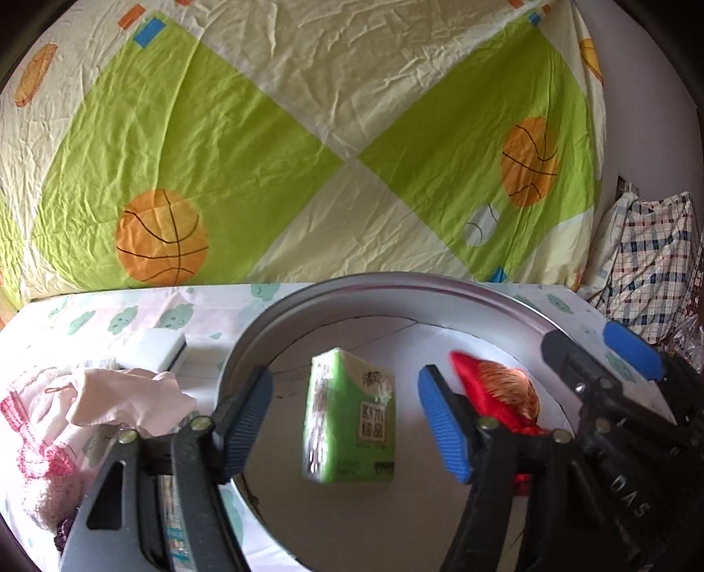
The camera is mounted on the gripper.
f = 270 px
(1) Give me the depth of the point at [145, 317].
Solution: About 28.4 cm
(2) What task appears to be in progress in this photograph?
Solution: Grippers appear to be handling packaged items in a round pan.
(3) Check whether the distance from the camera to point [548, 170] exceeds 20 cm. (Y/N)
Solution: Y
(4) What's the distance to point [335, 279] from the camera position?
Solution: About 24.4 cm
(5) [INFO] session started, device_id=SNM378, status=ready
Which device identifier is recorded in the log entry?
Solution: The recorded device identifier is SNM378.
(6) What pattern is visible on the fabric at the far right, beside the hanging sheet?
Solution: The fabric has a plaid pattern of dark and light checks.
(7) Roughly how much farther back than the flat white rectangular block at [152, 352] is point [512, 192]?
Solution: About 14.2 cm
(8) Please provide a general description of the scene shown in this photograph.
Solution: A round metal pan rests on a cloth-covered surface and holds a green carton and a red packet. Black gripper parts with blue pads extend into the view, and pale fabric items and a white block lie to the left of the pan. A large printed sheet hangs in the background.
